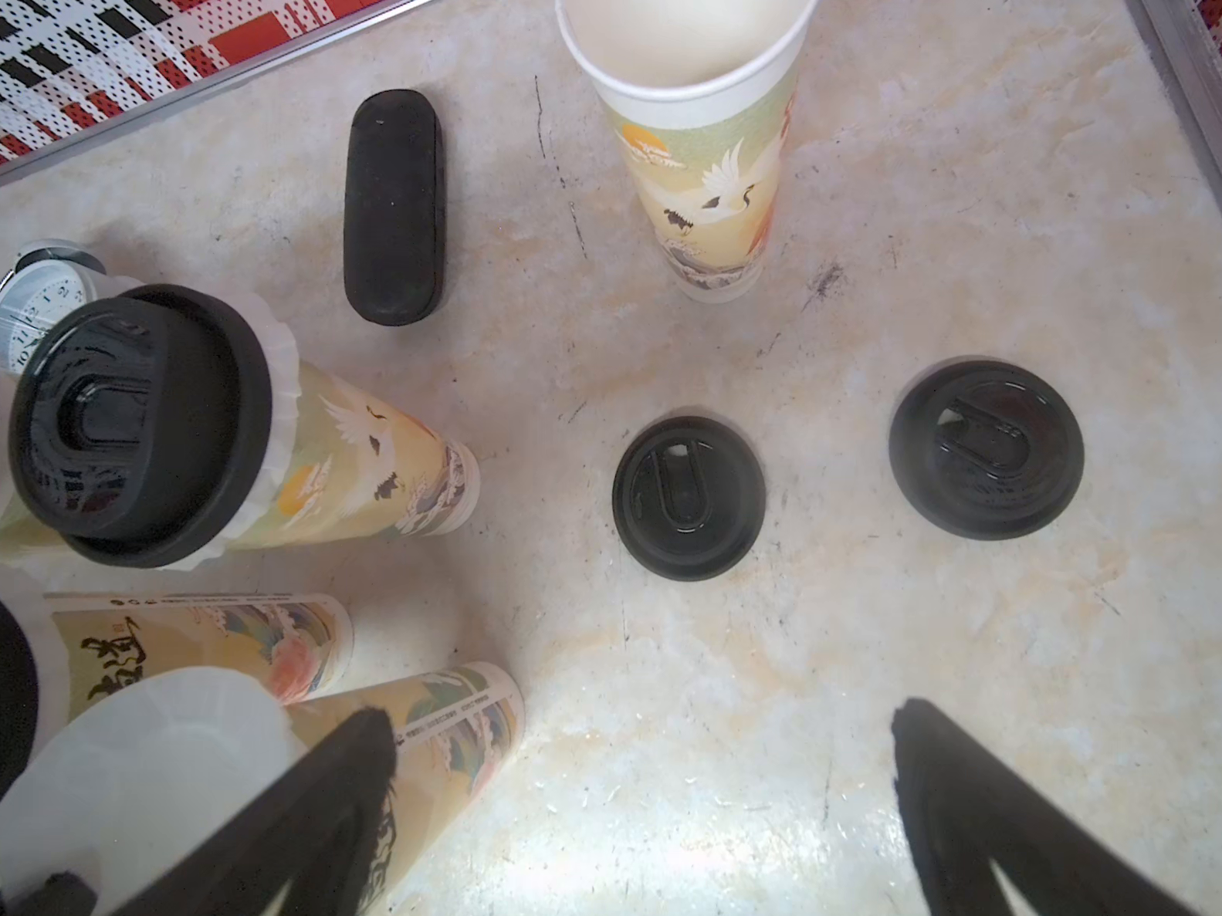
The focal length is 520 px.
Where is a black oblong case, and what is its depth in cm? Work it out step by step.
Position in the image: (395, 207)
Endpoints: (394, 89), (394, 326)
Apparent span = 326 − 89 = 237 px
Physical span ≈ 16.3 cm
Distance = focal length × physical span ÷ apparent span = 520 × 16.3 ÷ 237 = 35.8 cm
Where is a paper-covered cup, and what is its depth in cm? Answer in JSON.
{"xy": [154, 754], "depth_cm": 14.9}
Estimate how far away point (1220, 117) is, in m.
0.301
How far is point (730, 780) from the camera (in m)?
0.282
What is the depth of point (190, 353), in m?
0.163
